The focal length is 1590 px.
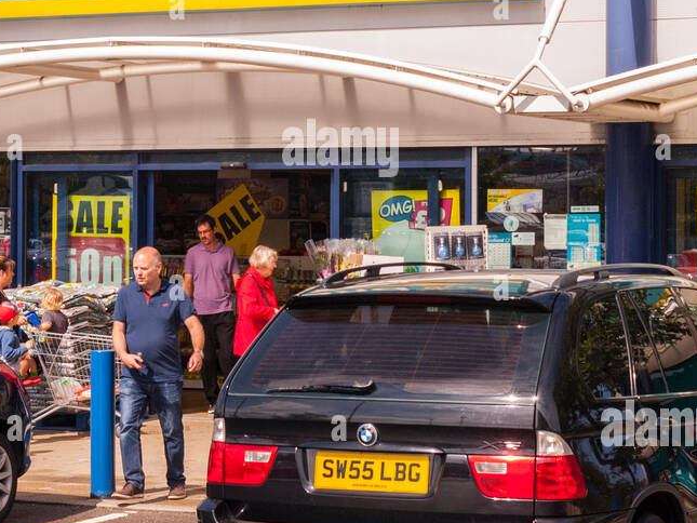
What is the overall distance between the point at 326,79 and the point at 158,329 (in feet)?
17.2

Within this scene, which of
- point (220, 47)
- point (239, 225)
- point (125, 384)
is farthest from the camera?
point (239, 225)

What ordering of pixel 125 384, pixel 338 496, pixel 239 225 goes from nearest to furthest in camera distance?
pixel 338 496 < pixel 125 384 < pixel 239 225

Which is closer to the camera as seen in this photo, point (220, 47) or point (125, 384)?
point (125, 384)

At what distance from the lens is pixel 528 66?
12.7 meters

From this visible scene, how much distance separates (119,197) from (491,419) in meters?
10.9

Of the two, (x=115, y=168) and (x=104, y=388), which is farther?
(x=115, y=168)

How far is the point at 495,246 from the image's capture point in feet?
49.0

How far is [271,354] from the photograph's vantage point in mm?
6534

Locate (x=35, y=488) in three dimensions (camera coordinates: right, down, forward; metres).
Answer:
(-2.27, 1.64, 11.55)

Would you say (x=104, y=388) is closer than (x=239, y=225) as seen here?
Yes

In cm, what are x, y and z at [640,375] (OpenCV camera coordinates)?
(120, 47, 660)

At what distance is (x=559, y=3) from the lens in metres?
13.2

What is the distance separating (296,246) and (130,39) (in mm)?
3140

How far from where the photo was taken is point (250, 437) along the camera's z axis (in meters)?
6.35

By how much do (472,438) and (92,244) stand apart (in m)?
11.0

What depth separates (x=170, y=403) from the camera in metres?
10.8

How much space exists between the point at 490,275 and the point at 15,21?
10647 millimetres

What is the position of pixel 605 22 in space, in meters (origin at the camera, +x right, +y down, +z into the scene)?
(2.33, -2.17, 14.36)

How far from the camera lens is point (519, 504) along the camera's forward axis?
581 centimetres

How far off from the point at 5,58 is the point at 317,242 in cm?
355

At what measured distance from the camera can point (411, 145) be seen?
15.2 m

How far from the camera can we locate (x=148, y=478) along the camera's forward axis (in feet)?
39.4
